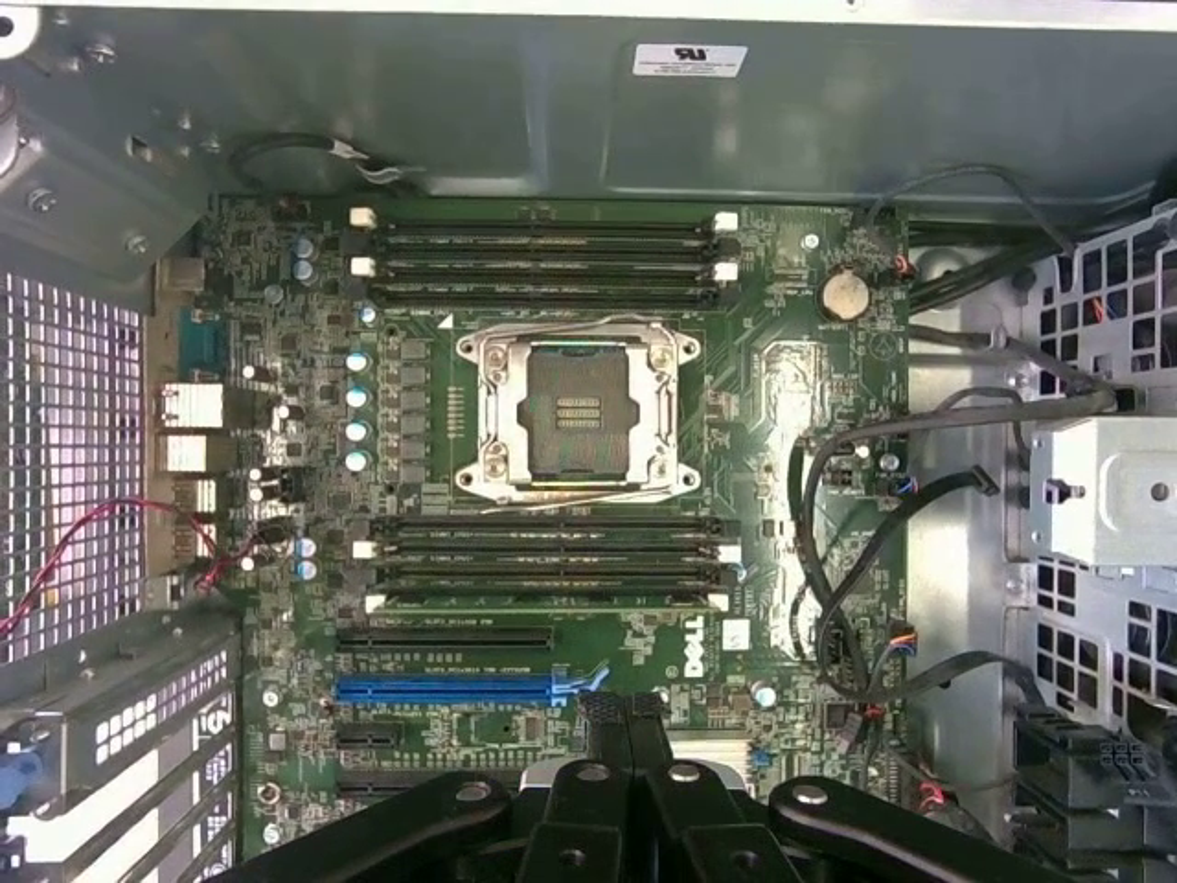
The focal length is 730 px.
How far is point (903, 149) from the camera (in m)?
0.26
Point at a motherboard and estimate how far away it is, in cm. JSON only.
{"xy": [508, 422], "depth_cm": 30.4}
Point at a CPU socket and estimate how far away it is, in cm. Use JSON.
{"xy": [578, 396], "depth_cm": 30.9}
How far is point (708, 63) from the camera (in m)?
0.20
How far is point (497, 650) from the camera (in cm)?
31.0
